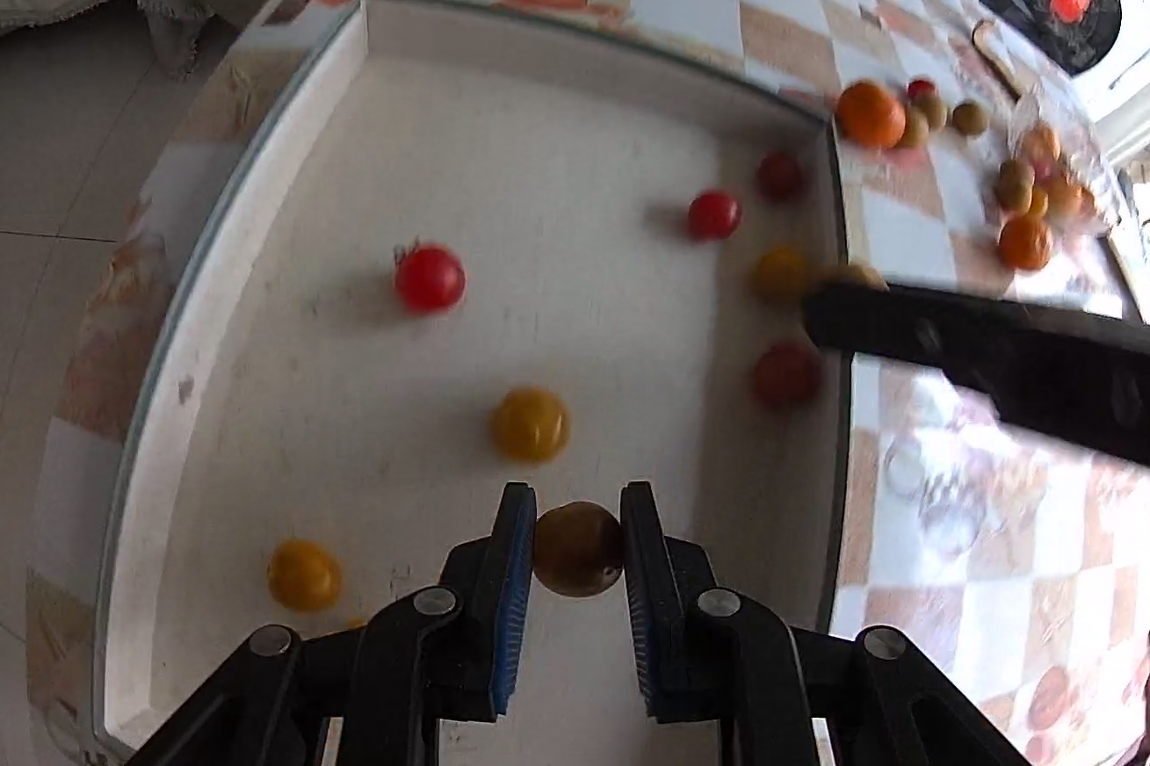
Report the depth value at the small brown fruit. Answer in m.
0.109
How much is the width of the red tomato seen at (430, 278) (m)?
0.023
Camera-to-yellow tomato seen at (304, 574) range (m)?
0.124
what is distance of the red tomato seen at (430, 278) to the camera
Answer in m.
0.157
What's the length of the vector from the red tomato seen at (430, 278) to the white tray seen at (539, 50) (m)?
0.115
